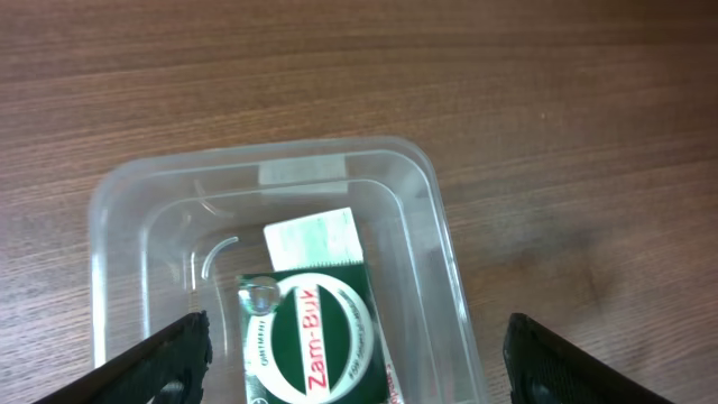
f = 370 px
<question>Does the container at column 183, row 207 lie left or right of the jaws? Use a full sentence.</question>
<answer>Horizontally, the container at column 183, row 207 is offset from the gripper to the left.</answer>
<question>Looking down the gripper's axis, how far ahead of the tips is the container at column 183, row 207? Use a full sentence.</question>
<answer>Ignoring sideways offset, the container at column 183, row 207 is ahead of the fingertips along the tool axis by 7.9 centimetres.</answer>
